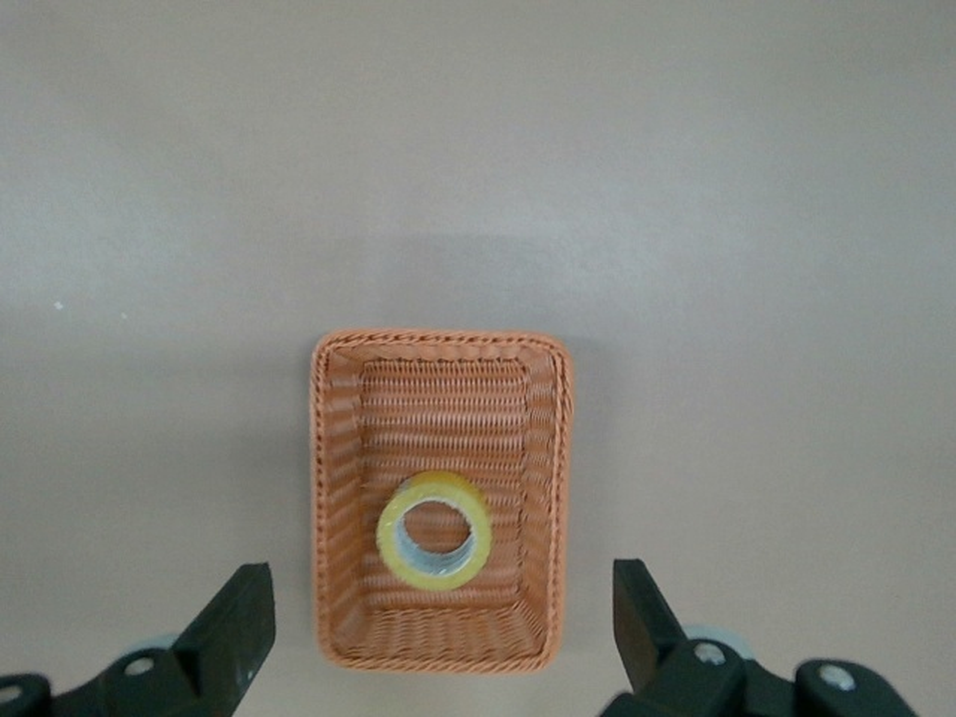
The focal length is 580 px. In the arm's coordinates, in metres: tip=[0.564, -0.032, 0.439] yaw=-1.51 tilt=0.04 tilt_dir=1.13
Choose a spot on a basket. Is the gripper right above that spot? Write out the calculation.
Basket: pixel (407, 402)
Spot straight below the gripper: (481, 377)
Error right in the picture ~ -0.079 m
Error up in the picture ~ -0.025 m
Picture right, in the arm's axes = (cos(yaw), sin(yaw)) = (cos(-1.51), sin(-1.51)) = (0.061, -0.998)
Picture up, in the arm's axes = (-sin(yaw), cos(yaw)) = (0.998, 0.061)
Move = error right * picture right + error up * picture up = -0.079 * (0.061, -0.998) + (-0.025) * (0.998, 0.061) = (-0.030, 0.077) m
New position = tip + move = (0.564, -0.032) + (-0.030, 0.077) = (0.534, 0.045) m
Length of the move = sqrt((-0.030)**2 + 0.077**2) = 0.083 m
Lined up (within 0.02 m)? 0.083 >= 0.02, so no
